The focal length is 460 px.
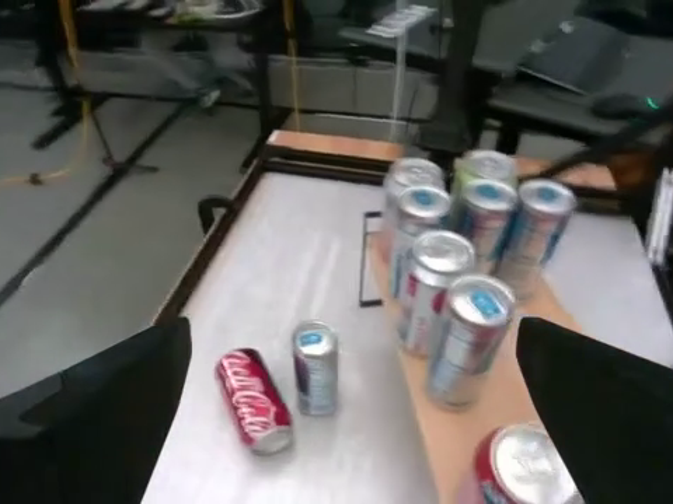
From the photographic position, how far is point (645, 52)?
4.045 ft

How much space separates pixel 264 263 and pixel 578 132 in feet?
2.422

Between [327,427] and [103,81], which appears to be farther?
[103,81]

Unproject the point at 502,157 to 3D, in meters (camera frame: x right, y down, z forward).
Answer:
(0.185, -0.106, 0.522)

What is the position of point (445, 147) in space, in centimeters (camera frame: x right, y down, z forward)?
(19.6, -19.0, 84.0)

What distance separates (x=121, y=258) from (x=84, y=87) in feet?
5.871

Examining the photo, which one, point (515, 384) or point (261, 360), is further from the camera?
point (261, 360)

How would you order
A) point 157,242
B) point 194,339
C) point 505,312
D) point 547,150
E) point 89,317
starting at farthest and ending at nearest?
point 157,242, point 89,317, point 547,150, point 194,339, point 505,312

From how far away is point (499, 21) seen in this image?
4.021ft

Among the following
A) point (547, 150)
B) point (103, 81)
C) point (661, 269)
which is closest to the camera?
point (661, 269)

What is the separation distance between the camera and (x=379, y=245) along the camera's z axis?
1.888 ft

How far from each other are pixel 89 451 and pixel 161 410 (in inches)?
0.93

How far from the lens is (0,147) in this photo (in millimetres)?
2565

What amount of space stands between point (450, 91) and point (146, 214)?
175.9 cm

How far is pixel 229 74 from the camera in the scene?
2892 millimetres

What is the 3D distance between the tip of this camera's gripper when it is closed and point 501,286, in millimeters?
286

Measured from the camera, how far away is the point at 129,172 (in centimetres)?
239.8

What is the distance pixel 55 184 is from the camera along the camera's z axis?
7.594ft

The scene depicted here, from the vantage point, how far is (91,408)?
0.216 ft

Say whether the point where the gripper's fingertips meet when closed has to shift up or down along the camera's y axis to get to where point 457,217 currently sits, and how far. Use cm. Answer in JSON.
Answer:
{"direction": "up", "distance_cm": 5.5}

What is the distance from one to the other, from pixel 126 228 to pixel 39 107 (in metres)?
1.572

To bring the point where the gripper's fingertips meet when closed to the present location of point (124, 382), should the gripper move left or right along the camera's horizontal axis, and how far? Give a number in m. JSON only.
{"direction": "left", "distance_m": 0.039}

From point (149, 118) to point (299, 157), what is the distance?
7.346ft

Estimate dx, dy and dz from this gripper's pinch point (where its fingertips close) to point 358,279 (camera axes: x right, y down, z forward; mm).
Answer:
(31, 25, 638)

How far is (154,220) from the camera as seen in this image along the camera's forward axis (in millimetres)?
2125

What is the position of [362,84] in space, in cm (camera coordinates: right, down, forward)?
(16.6, -111.2, 303.6)

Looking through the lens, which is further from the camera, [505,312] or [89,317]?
[89,317]
